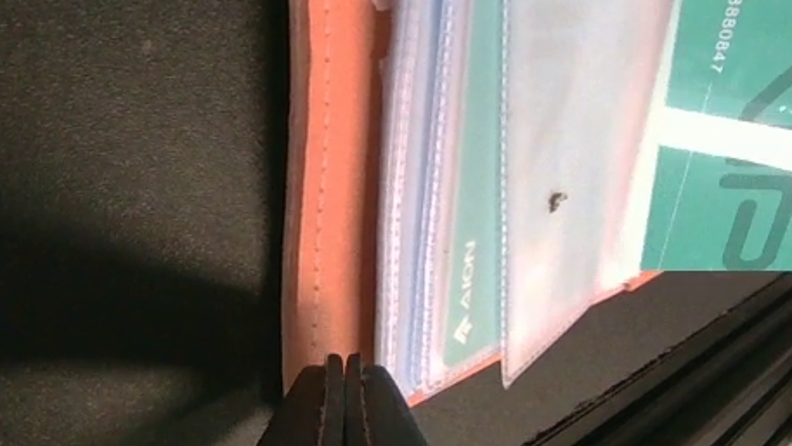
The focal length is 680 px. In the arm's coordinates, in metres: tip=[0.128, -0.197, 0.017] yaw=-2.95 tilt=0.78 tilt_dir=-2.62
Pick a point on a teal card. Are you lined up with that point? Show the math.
Teal card: pixel (782, 49)
Where the gripper would land, going straight down: (299, 370)
Error right in the picture ≈ 0.099 m
Error up in the picture ≈ 0.046 m
Picture right, in the arm's axes = (cos(yaw), sin(yaw)) = (cos(-2.95), sin(-2.95)) = (-0.982, -0.190)
Picture up, in the arm's axes = (-sin(yaw), cos(yaw)) = (0.190, -0.982)
Move = error right · picture right + error up · picture up = 0.099 · (-0.982, -0.190) + 0.046 · (0.190, -0.982) = (-0.088, -0.064) m
Target = tip + move = (0.128, -0.197) + (-0.088, -0.064) = (0.040, -0.261) m
Distance to move = √((-0.088)² + (-0.064)²) = 0.109 m
Lined up (within 0.02 m)? 0.109 ≥ 0.02, so no
